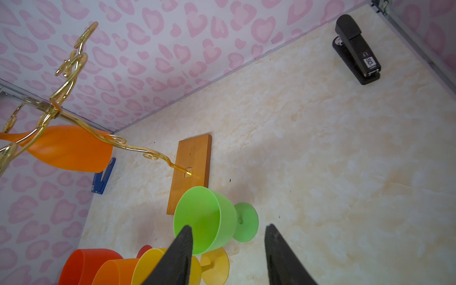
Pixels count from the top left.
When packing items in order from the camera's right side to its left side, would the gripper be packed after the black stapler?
yes
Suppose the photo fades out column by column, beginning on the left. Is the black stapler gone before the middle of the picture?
no
